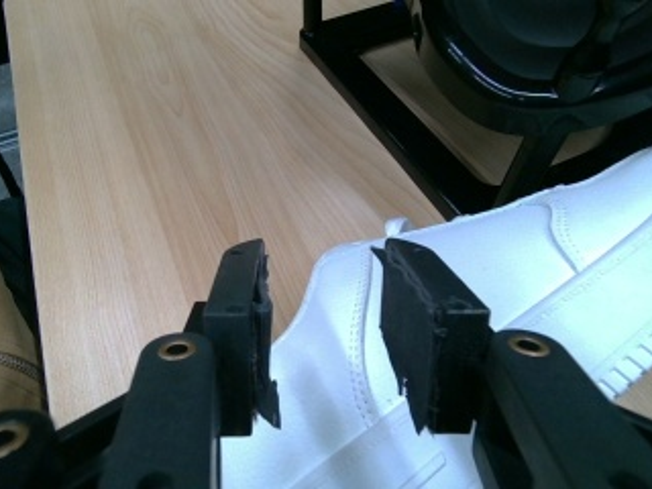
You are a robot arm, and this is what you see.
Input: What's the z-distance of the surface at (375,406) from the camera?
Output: 131 millimeters
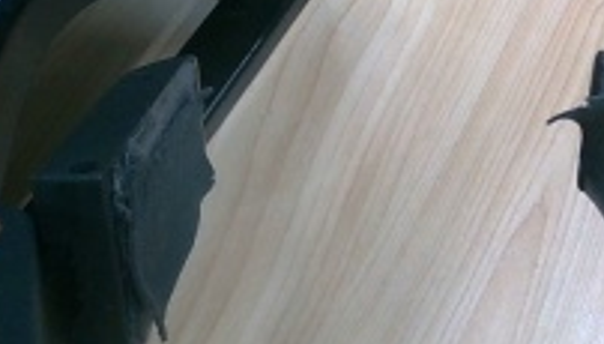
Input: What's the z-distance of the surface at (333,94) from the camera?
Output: 265 millimeters
